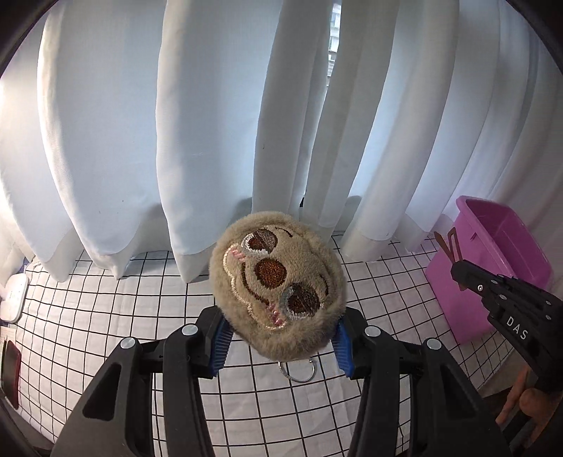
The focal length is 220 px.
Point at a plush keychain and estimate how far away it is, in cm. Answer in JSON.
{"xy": [277, 285], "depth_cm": 8.8}
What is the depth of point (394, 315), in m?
0.327
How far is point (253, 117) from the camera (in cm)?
26.2
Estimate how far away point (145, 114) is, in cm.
21.6
